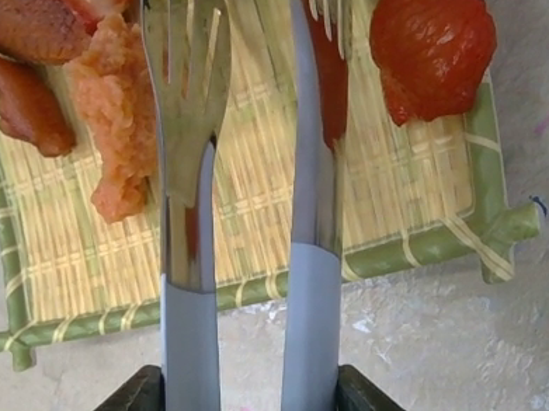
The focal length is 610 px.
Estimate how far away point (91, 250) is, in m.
0.254
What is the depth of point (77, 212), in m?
0.254
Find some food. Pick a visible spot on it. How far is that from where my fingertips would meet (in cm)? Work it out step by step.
Where the fingertips would meet: pixel (249, 390), depth ~ 14.8 cm
Food: pixel (433, 38), depth ~ 15.4 cm
Forward = object depth - fingertip depth = 15.4 - 14.8 = 0.6 cm
Right of the fingertips ~ 4.7 cm
Down from the fingertips ~ -8.8 cm
Distance = sqrt(forward**2 + right**2 + down**2) = sqrt(0.6**2 + 4.7**2 + (-8.8)**2) = 10.0 cm
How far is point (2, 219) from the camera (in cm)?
26.7
